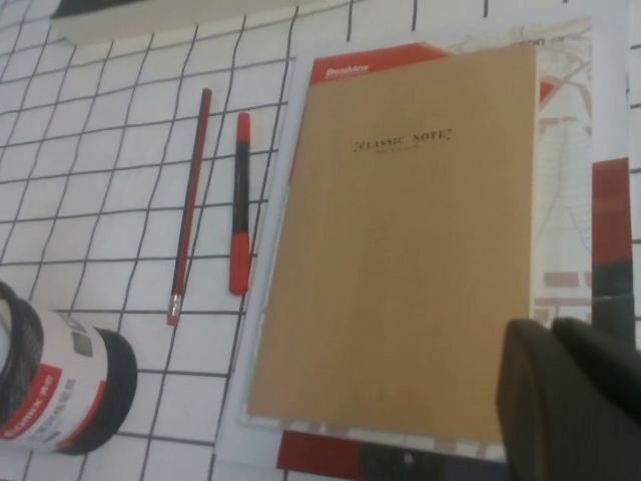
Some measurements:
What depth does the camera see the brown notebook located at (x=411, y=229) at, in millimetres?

317 millimetres

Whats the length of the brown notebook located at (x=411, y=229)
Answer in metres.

0.211 metres

